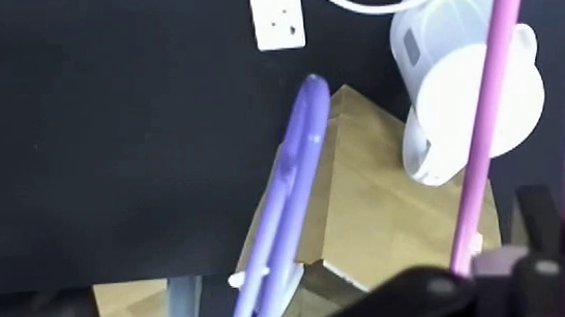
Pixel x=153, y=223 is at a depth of 985 mm.
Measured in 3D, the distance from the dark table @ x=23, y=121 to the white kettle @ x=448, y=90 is 489 mm.
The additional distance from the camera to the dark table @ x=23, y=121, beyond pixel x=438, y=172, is 155 mm.
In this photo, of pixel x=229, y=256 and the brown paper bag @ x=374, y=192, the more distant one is pixel x=229, y=256.
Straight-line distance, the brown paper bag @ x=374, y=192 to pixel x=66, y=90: 364 mm.
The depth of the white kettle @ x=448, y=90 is 682 mm.
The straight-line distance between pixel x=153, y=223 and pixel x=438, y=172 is 392 mm.
